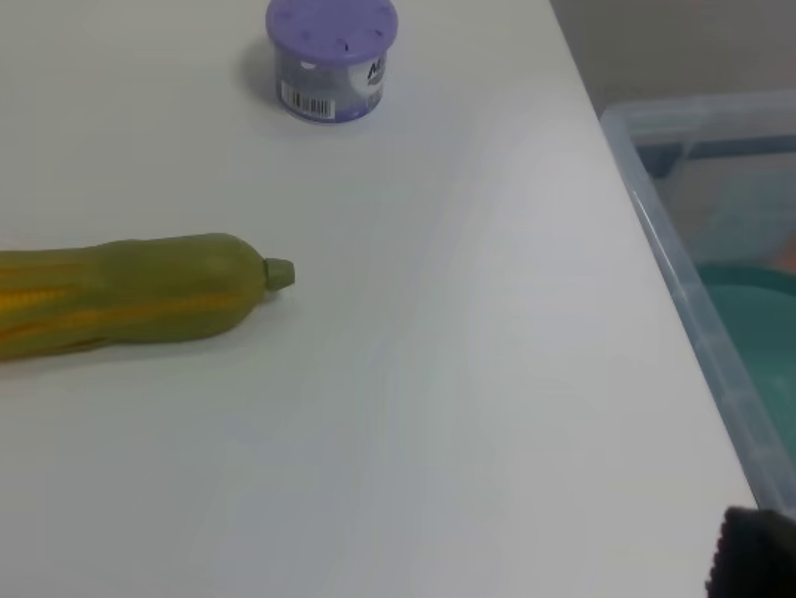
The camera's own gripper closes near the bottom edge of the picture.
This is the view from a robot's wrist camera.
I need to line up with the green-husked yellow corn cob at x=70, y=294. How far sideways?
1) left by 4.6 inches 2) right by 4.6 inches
1
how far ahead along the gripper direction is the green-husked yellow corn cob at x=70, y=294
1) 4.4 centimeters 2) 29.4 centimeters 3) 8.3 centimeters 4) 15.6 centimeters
2
